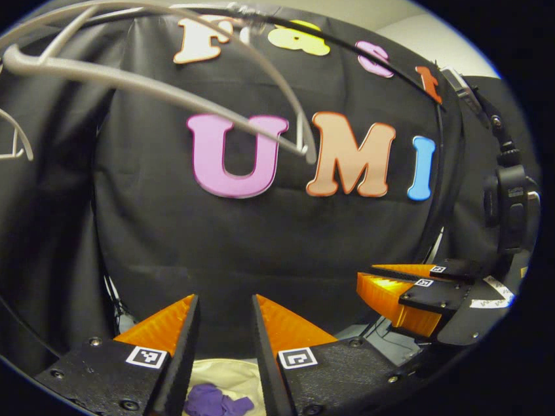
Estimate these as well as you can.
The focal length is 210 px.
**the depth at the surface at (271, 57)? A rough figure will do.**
It's roughly 0.53 m from the lens.

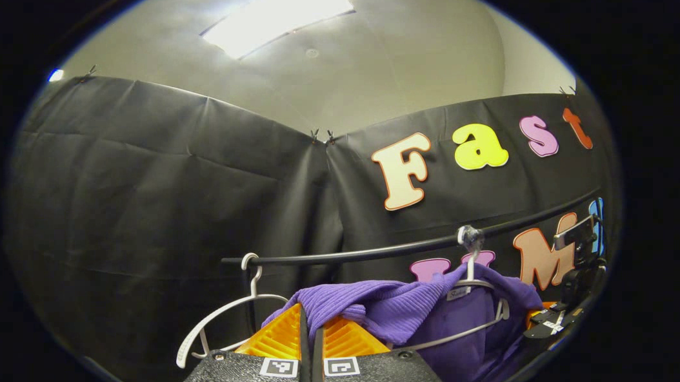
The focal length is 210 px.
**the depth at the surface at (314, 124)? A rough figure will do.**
It's roughly 1.24 m from the lens.

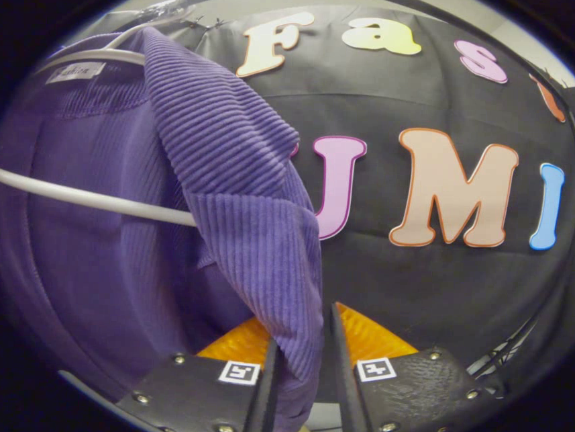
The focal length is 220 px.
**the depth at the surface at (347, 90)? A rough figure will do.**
It's roughly 0.44 m from the lens.

